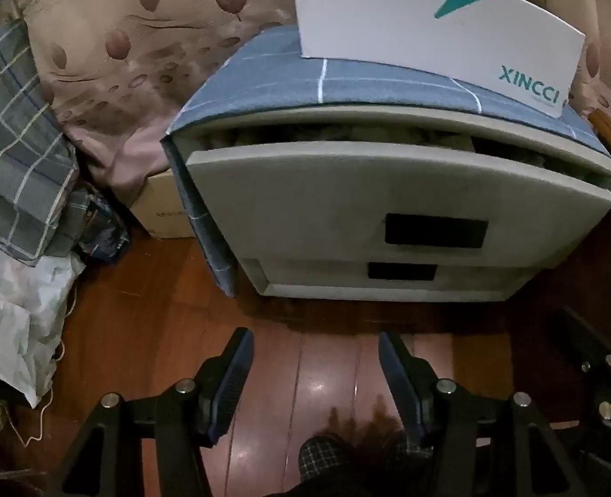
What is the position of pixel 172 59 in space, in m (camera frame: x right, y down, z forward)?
(-0.289, -0.406, 0.424)

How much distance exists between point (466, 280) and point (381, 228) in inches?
9.72

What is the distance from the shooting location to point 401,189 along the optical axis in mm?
204

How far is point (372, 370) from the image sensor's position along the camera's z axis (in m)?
0.487

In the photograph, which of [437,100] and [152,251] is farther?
[152,251]

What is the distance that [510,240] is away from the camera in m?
0.231

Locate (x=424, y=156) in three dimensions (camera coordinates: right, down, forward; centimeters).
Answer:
(8.6, -6.8, 17.7)

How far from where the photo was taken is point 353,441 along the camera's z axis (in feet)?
1.364

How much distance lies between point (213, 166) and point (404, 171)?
0.149 m

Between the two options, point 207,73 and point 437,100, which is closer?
point 437,100

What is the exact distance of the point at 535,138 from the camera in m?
0.154

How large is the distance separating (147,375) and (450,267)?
66.8 cm

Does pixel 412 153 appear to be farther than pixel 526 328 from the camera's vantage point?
No

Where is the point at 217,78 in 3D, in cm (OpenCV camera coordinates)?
(-9.8, -18.5, 24.3)

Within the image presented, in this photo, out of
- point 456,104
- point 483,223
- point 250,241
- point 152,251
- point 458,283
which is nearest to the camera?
point 456,104

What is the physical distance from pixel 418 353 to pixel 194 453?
537 mm

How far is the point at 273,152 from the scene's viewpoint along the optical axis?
193 millimetres

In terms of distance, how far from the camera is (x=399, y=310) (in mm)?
546

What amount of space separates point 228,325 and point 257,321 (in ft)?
0.229

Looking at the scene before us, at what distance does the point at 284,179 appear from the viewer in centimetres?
21.0

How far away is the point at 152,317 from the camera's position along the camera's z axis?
596 millimetres

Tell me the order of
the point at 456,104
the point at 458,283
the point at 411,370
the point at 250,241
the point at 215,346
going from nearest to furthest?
the point at 411,370
the point at 456,104
the point at 250,241
the point at 458,283
the point at 215,346

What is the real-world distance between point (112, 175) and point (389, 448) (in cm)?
85.9
